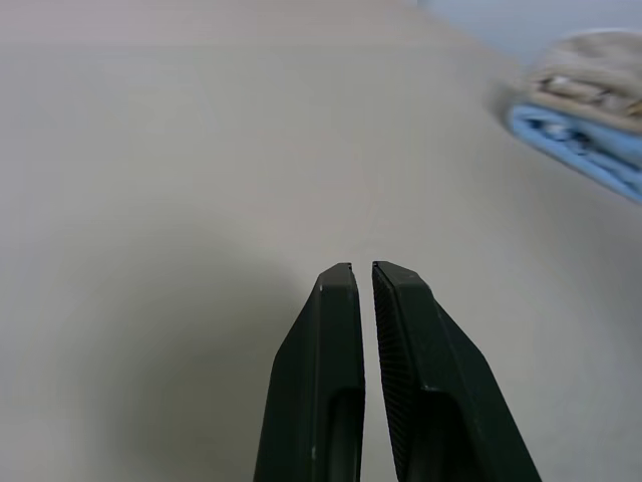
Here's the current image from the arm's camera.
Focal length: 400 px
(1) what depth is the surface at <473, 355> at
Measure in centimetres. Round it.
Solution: about 7 cm
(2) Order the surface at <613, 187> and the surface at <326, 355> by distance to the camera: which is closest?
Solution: the surface at <326, 355>
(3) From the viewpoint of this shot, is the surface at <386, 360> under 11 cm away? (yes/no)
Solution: yes
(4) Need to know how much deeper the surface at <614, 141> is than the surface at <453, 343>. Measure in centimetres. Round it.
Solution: about 26 cm
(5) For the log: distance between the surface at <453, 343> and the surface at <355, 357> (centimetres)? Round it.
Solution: about 2 cm
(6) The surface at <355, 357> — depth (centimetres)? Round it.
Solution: about 6 cm
